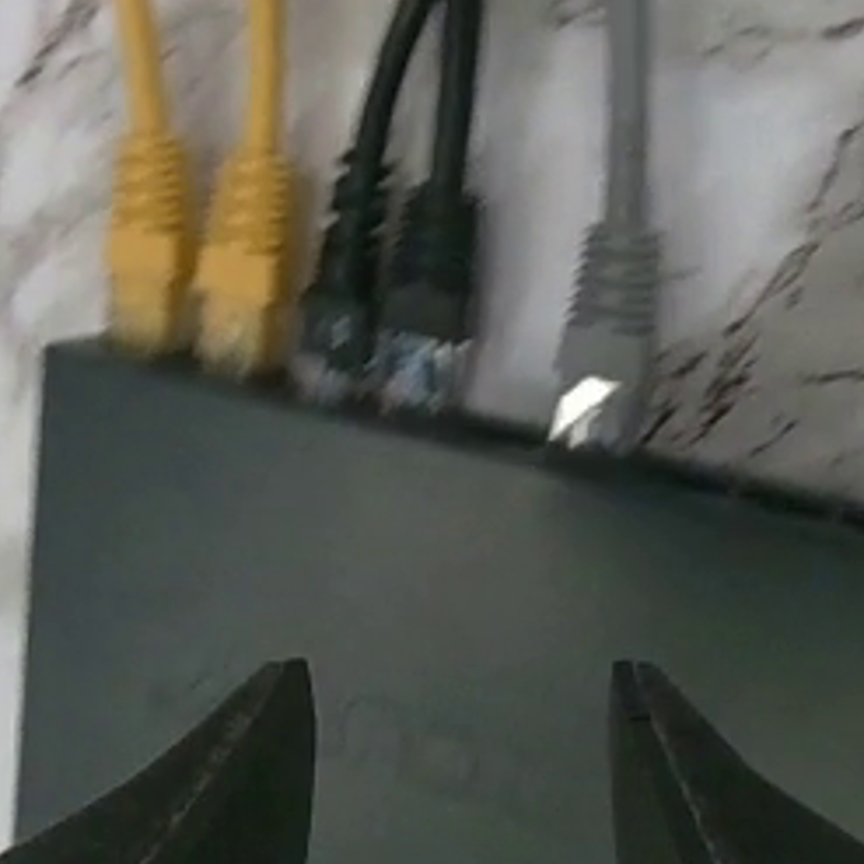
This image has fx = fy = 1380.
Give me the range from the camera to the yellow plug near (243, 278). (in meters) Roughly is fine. I'd estimate 0.21 meters.
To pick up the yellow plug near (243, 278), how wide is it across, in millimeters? Close to 15 millimeters.
